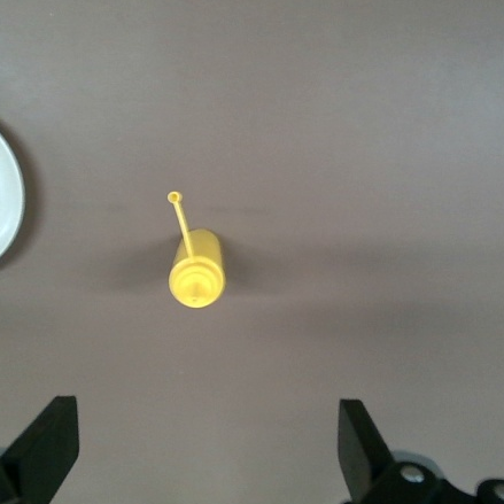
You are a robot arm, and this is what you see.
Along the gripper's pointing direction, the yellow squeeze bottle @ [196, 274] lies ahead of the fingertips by 21.5 centimetres.
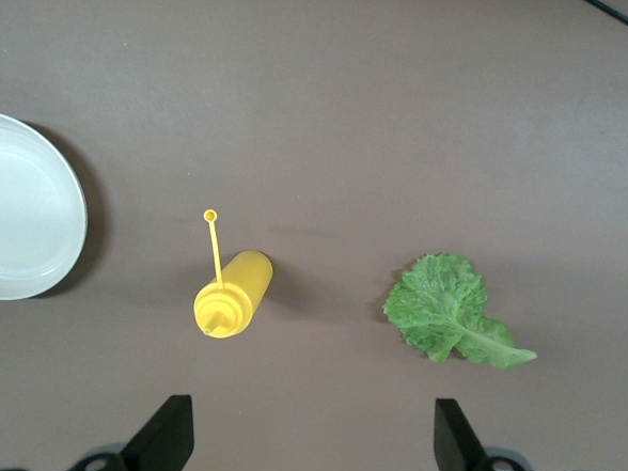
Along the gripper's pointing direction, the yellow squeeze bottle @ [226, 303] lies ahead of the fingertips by 16.0 centimetres.
